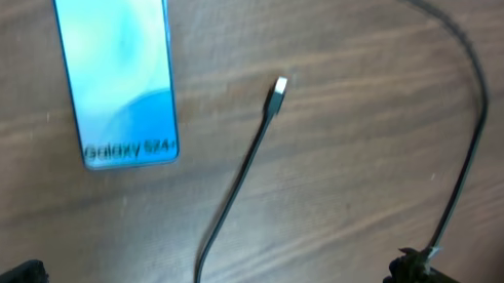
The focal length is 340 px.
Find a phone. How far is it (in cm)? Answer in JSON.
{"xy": [110, 6], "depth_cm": 22.9}
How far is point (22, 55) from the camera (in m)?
0.24
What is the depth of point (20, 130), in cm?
25.0
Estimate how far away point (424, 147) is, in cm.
30.8
